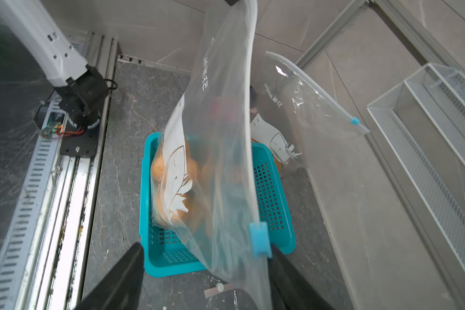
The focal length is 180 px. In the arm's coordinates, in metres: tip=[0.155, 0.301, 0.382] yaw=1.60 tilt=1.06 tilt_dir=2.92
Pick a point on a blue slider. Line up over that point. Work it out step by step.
Blue slider: at (259, 238)
Where the gripper would land: (136, 260)
Gap right in the image ≈ 0.015 m
Gap up in the image ≈ 0.005 m
Image right, in the arm's axes = (cos(yaw), sin(yaw)) = (cos(1.60), sin(1.60)) = (-0.029, 1.000)
Image up, in the arm's axes = (-sin(yaw), cos(yaw)) = (-1.000, -0.029)
Move = gap right * image right + gap up * image up = 0.015 * (-0.029, 1.000) + 0.005 * (-1.000, -0.029) = (-0.005, 0.015) m
New position = tip + move = (0.155, 0.301) + (-0.005, 0.015) = (0.150, 0.316) m
Length of the move = sqrt((-0.005)^2 + 0.015^2) = 0.016 m
Lined up before moving (within 0.02 m)? 0.016 < 0.02, so yes
